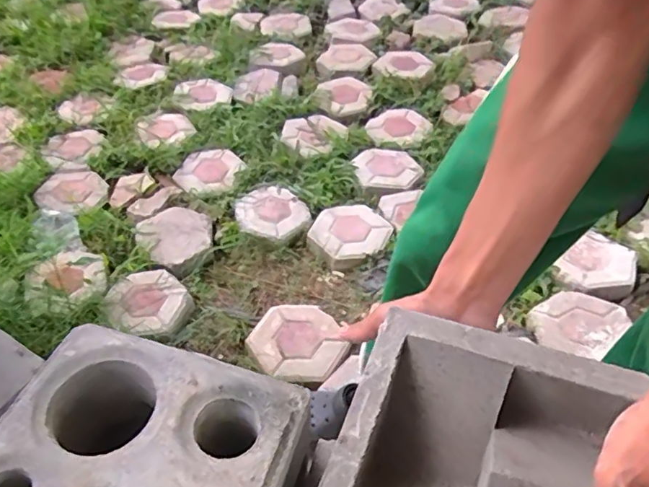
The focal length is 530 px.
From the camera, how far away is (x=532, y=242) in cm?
42.9

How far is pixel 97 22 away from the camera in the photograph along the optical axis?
204.3 centimetres

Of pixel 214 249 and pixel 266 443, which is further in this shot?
pixel 214 249

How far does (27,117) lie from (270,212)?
33.36 inches

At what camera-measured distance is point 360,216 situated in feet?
4.754

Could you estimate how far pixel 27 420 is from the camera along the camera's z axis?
1.119ft

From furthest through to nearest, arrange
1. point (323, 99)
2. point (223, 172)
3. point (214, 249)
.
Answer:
point (323, 99) > point (223, 172) > point (214, 249)

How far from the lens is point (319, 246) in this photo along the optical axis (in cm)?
135.0

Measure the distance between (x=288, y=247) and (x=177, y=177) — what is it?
41.1cm

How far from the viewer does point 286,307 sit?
1.226m

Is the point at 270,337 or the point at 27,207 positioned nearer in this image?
the point at 270,337

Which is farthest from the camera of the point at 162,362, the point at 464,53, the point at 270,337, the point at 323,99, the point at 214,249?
the point at 464,53

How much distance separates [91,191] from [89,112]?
14.94 inches

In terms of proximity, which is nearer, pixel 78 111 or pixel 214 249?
pixel 214 249

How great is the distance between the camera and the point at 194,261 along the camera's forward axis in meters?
1.303

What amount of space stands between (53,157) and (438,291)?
1394 millimetres

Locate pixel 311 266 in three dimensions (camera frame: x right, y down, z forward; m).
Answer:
(-0.036, 0.059, 1.333)

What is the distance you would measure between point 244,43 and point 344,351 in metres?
1.382

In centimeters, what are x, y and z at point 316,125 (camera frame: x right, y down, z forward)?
(-3.0, -36.4, 170.1)

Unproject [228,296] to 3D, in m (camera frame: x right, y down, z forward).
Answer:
(-0.234, 0.128, 1.264)

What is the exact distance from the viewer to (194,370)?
0.378 m

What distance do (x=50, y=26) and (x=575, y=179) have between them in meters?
2.045

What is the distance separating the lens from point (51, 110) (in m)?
1.655
